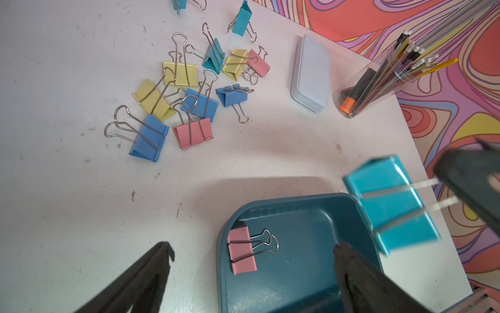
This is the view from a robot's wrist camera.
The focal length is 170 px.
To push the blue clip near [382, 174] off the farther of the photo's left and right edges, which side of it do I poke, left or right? right
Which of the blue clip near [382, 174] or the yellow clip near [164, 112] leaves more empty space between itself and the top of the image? the blue clip
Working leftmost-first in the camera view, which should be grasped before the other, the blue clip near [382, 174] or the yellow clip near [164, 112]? the yellow clip
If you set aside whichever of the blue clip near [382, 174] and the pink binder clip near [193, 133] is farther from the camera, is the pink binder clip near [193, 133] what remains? no
